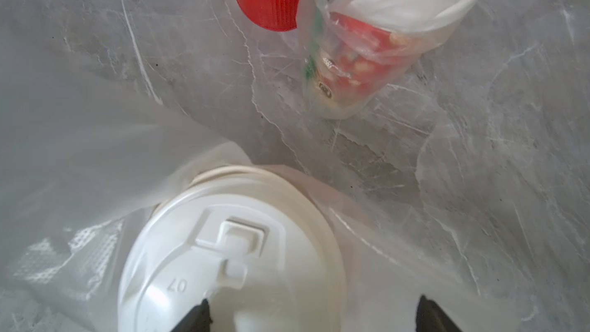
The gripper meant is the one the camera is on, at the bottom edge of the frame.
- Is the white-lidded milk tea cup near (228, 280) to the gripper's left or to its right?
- Left
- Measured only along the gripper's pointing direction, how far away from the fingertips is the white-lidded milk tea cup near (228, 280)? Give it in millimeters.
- Approximately 7mm
